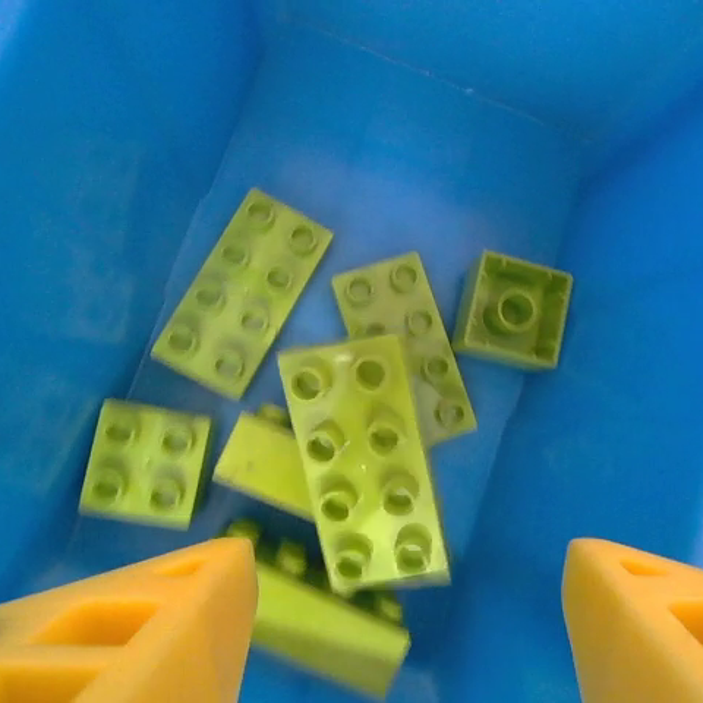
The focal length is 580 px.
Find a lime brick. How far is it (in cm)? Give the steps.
Location: (224, 325)
Opposite edges: (192, 378), (292, 209)
Apparent span = √((292 - 192)² + (378 - 209)²) = 196 px
True span ≈ 6.4 cm
Depth = focal length × true span / apparent span = 580 × 6.4 / 196 = 18.9 cm
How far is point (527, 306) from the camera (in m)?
0.190
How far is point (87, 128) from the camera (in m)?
0.115
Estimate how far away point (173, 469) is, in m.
0.170
